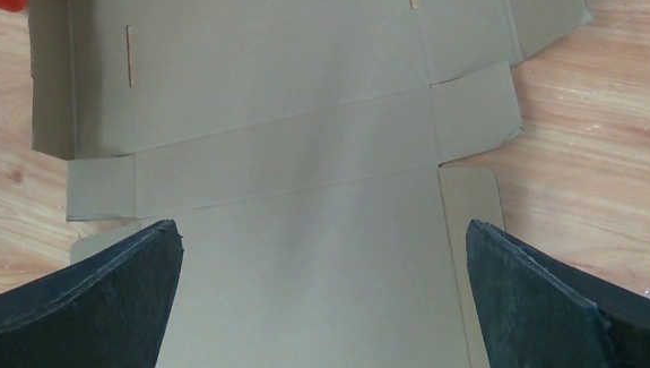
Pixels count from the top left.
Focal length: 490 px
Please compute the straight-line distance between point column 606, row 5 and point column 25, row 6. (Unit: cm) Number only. 51.0
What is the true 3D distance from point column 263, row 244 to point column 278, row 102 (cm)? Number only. 11.2
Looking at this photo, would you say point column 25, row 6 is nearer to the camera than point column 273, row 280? nope
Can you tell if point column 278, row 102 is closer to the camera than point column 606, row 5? nope
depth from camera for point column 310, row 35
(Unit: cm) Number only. 38.3
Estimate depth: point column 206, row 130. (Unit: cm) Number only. 40.3
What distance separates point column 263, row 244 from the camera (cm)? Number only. 37.7
